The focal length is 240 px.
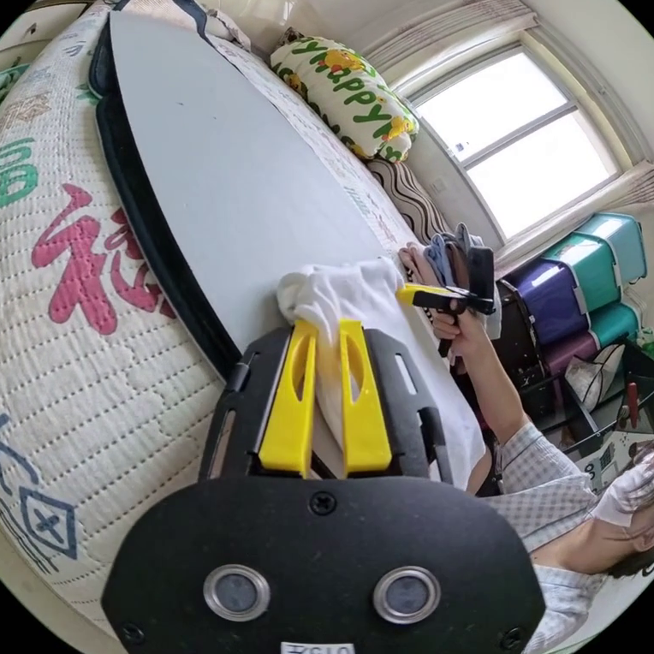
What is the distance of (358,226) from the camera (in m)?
0.479

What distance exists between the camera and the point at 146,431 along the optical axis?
9.8 cm

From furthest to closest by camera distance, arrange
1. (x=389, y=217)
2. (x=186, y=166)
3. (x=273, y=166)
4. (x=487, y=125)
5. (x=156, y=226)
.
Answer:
1. (x=487, y=125)
2. (x=389, y=217)
3. (x=273, y=166)
4. (x=186, y=166)
5. (x=156, y=226)

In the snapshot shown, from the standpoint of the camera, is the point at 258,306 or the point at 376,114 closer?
the point at 258,306

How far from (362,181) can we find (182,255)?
962 mm

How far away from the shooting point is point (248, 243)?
201 millimetres

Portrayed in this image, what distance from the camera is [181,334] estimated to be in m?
0.138

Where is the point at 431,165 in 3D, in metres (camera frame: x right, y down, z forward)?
(0.857, -1.299, 1.571)

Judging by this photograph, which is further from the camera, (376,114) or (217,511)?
(376,114)

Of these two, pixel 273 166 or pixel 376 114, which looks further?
pixel 376 114

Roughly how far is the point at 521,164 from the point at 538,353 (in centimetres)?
165.2

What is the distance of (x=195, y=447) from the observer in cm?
11.4

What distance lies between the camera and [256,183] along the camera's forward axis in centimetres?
25.4

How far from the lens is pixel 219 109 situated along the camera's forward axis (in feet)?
0.881

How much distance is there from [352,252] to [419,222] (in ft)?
4.457

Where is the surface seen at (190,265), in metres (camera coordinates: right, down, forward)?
(-0.094, -0.041, 0.146)

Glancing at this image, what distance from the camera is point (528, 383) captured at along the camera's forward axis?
1.150m

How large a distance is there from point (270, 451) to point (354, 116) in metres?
1.680

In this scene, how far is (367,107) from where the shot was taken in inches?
41.76

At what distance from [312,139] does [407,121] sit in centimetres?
103.9

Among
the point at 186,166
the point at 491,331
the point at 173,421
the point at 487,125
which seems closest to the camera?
the point at 173,421

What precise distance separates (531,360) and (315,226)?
61.94 inches

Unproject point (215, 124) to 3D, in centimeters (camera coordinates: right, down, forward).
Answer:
(-15.8, -28.1, 24.0)
